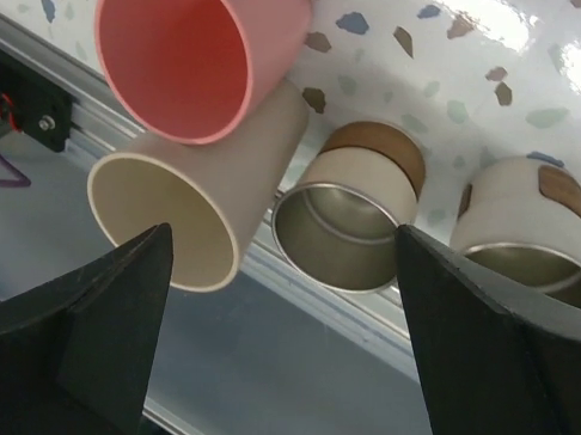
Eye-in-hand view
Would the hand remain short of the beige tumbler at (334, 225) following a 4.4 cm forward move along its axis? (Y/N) Y
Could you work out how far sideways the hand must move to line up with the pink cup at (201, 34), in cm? Something like 4.4 cm left.
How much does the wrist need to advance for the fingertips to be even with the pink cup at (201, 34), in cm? It's 13.7 cm.
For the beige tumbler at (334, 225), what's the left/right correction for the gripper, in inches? Something like 1.3 in right.
